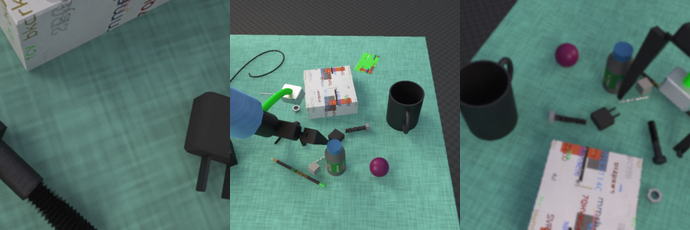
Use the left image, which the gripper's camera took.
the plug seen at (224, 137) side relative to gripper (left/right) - right
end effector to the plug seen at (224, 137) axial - 2.4 cm
